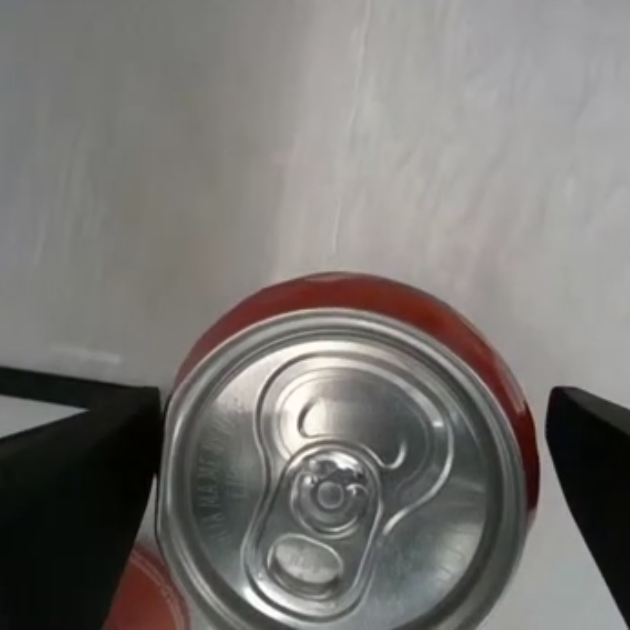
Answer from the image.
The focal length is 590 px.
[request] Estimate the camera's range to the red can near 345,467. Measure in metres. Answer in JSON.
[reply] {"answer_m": 0.089}
